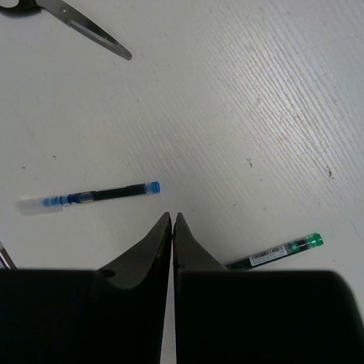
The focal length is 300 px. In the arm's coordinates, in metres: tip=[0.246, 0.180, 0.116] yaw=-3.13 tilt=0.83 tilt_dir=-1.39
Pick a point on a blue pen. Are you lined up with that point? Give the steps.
Blue pen: at (86, 197)
Spot straight below the gripper: (200, 197)
Error right in the image ≈ -0.102 m
Error up in the image ≈ -0.002 m
Image right, in the arm's axes = (cos(yaw), sin(yaw)) = (cos(-3.13), sin(-3.13)) = (-1.000, -0.012)
Image up, in the arm's axes = (-sin(yaw), cos(yaw)) = (0.012, -1.000)
Move = error right · image right + error up · image up = -0.102 · (-1.000, -0.012) + (-0.002) · (0.012, -1.000) = (0.102, 0.003) m
New position = tip + move = (0.246, 0.180) + (0.102, 0.003) = (0.348, 0.183) m
Length of the move = √(0.102² + 0.003²) = 0.102 m
Lined up (within 0.02 m)? 0.102 ≥ 0.02, so no
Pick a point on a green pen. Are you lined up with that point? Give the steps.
Green pen: at (279, 252)
Spot straight below the gripper: (200, 197)
Error right in the image ≈ 0.066 m
Error up in the image ≈ -0.041 m
Image right, in the arm's axes = (cos(yaw), sin(yaw)) = (cos(-3.13), sin(-3.13)) = (-1.000, -0.012)
Image up, in the arm's axes = (-sin(yaw), cos(yaw)) = (0.012, -1.000)
Move = error right · image right + error up · image up = 0.066 · (-1.000, -0.012) + (-0.041) · (0.012, -1.000) = (-0.066, 0.040) m
New position = tip + move = (0.246, 0.180) + (-0.066, 0.040) = (0.180, 0.220) m
Length of the move = √((-0.066)² + 0.040²) = 0.077 m
Lined up (within 0.02 m)? 0.077 ≥ 0.02, so no
